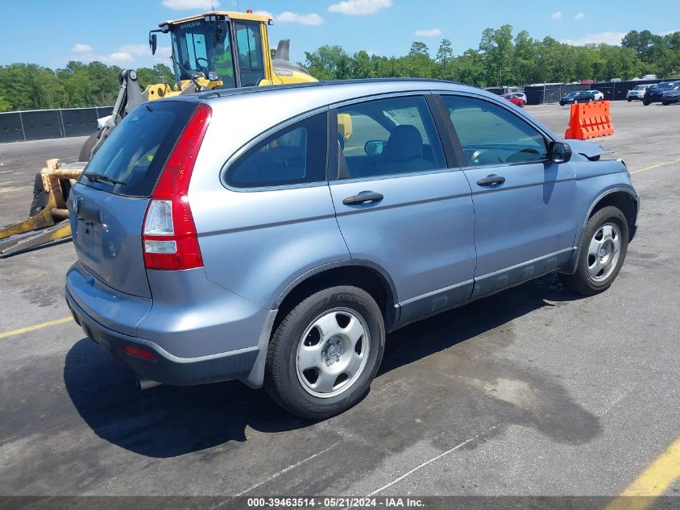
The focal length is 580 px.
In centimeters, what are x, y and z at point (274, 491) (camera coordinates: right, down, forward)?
(-32, 115, 284)

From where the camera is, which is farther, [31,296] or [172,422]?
[31,296]

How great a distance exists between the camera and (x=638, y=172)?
11.8 meters

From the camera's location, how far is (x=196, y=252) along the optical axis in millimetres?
2837

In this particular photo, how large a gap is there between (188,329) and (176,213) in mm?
561

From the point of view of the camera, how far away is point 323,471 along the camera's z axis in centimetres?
298

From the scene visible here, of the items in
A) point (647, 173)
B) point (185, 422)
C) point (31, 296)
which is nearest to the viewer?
point (185, 422)

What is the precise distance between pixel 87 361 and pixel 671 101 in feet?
153

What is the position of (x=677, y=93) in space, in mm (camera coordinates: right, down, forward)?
(23765, -11357, 41235)

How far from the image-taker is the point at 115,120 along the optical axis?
9701 mm

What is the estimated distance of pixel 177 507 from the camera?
2763mm

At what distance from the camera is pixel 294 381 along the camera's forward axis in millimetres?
3232

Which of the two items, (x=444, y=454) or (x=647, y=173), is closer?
(x=444, y=454)

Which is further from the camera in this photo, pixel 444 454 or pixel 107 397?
pixel 107 397

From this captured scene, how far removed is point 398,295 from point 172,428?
1568mm

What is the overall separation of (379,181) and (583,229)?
7.22 ft

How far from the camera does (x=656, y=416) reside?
3.32 metres

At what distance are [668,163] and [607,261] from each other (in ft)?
30.9

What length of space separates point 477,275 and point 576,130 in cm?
1682

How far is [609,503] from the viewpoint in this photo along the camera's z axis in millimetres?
2663

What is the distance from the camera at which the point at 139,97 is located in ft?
33.1

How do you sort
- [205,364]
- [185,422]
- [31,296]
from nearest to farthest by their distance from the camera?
[205,364]
[185,422]
[31,296]

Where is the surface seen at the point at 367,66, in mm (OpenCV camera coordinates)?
(3732, -25305, 78503)
